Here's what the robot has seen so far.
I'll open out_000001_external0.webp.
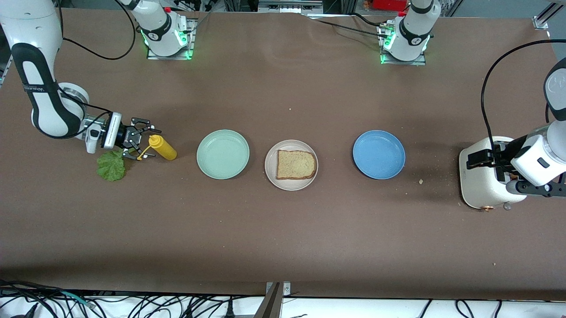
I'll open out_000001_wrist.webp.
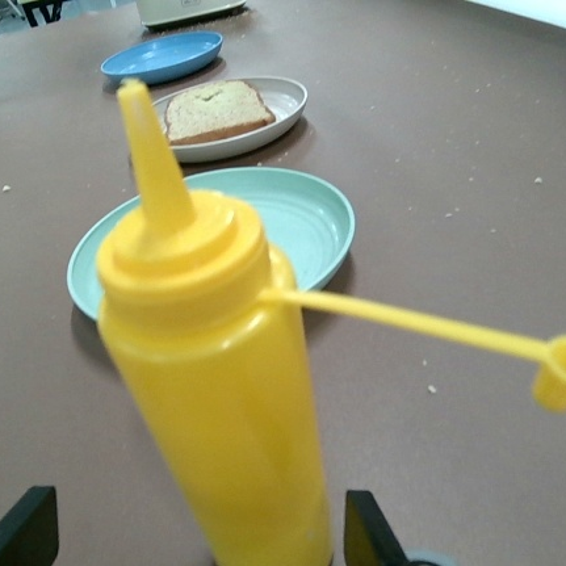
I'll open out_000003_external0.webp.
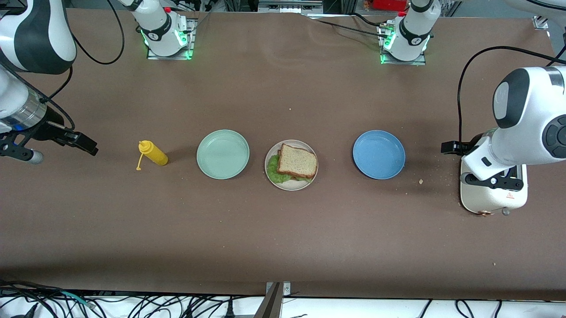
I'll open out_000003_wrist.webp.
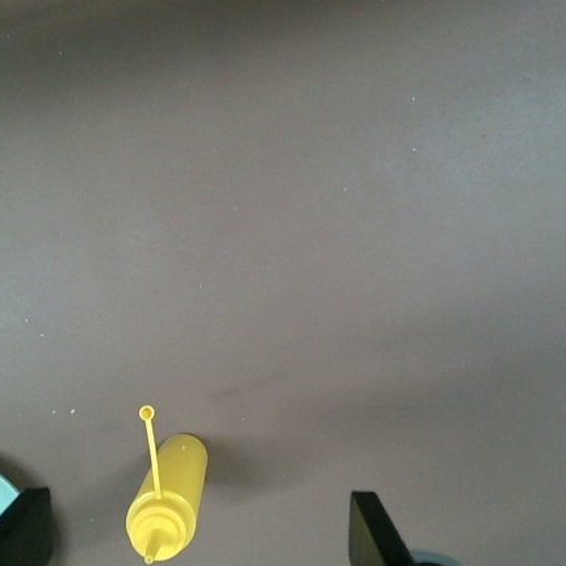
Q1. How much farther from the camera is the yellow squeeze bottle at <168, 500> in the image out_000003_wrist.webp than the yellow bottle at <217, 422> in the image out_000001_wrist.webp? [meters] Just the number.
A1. 0.229

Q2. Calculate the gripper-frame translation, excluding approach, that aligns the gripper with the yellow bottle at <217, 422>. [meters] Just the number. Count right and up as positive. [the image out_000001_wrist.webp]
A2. [0.005, 0.042]

